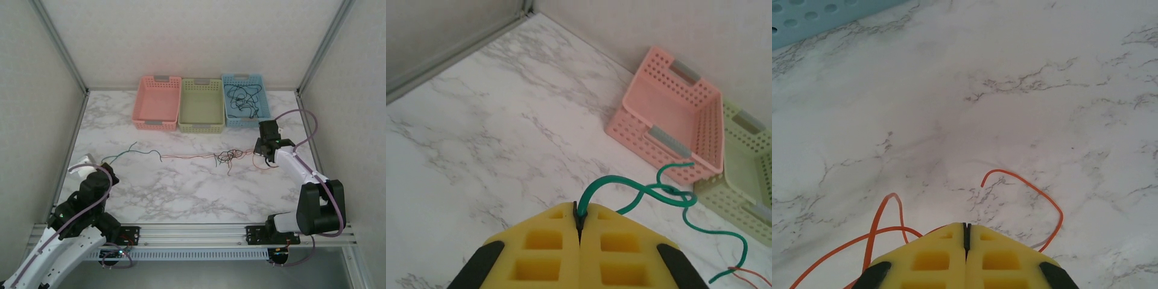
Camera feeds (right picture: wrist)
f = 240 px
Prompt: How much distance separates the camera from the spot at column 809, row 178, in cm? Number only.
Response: 17.7

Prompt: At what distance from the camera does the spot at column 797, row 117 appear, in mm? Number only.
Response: 182

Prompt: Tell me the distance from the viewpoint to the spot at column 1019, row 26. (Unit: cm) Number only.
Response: 19.7

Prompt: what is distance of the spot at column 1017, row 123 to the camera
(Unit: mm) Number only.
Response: 186

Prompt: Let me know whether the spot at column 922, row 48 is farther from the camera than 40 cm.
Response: no

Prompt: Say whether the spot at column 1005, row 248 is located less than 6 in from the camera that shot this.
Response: yes

